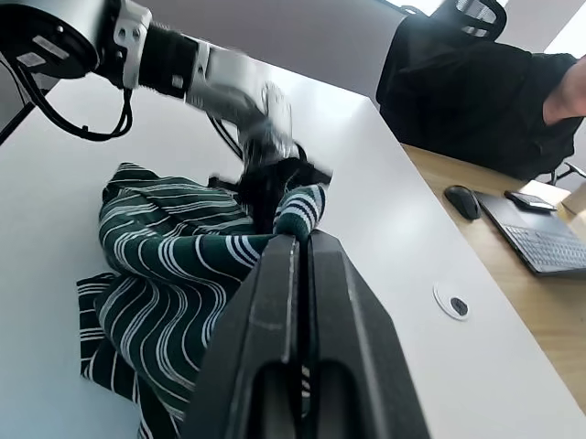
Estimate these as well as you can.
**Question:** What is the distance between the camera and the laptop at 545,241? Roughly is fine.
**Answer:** ~68 centimeters

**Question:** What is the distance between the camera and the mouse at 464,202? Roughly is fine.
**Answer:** ~67 centimeters

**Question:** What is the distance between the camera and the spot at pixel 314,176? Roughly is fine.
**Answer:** ~29 centimeters

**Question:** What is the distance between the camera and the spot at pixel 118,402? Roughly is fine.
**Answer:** ~21 centimeters

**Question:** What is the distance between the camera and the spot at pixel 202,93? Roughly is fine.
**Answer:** ~27 centimeters

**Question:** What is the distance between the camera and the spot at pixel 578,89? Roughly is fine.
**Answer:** ~70 centimeters

